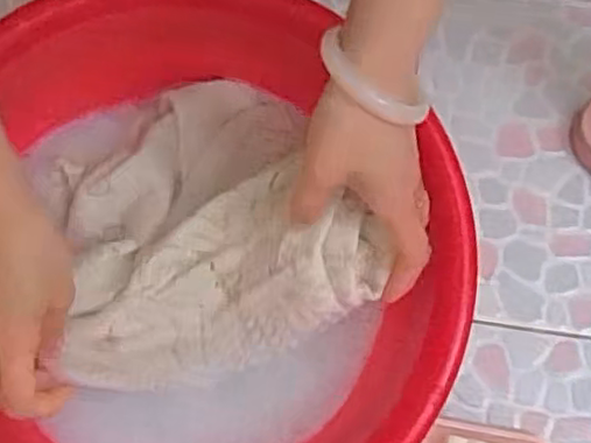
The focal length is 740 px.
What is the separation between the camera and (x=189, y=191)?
538 mm

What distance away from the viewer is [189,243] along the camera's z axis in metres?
0.497

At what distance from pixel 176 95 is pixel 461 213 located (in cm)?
23.1

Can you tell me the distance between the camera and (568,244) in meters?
0.608

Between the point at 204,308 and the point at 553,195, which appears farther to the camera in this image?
the point at 553,195

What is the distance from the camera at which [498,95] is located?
2.082ft

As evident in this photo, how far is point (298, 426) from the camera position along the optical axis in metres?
0.516

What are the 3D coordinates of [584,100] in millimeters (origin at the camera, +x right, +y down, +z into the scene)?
(245, -102, 635)

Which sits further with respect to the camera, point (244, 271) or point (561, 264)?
point (561, 264)

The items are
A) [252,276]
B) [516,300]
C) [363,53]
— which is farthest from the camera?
[516,300]

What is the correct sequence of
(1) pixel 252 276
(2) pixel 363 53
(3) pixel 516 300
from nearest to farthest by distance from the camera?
1. (2) pixel 363 53
2. (1) pixel 252 276
3. (3) pixel 516 300

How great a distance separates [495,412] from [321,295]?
0.203 meters

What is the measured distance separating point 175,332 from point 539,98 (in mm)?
367

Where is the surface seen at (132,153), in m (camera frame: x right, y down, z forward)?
(-0.120, -0.050, 0.542)

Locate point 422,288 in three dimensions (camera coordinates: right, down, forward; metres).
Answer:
(0.081, 0.043, 0.476)

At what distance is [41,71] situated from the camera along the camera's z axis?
51.9 centimetres

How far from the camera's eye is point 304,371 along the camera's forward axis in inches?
20.78

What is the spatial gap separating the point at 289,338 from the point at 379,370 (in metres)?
0.065

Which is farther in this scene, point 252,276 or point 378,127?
point 252,276

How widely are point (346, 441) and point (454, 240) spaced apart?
0.142 metres

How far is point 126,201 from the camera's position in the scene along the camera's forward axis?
52.9 centimetres

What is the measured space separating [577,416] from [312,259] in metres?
0.268

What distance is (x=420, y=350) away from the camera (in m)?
0.457
